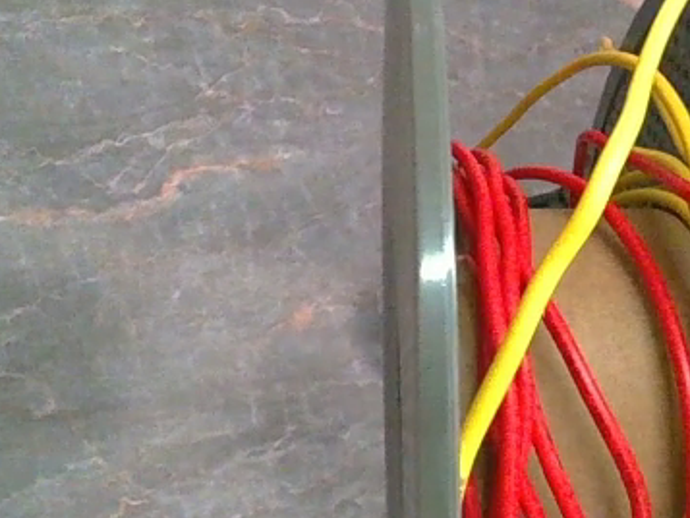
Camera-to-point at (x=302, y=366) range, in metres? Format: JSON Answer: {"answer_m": 0.495}
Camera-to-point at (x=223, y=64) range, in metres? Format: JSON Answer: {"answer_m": 0.494}
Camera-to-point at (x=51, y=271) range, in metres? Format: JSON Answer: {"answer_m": 0.428}
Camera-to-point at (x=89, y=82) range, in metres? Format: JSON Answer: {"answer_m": 0.451}
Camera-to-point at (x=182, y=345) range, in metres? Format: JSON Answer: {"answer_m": 0.458}
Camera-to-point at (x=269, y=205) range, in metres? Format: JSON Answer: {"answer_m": 0.499}
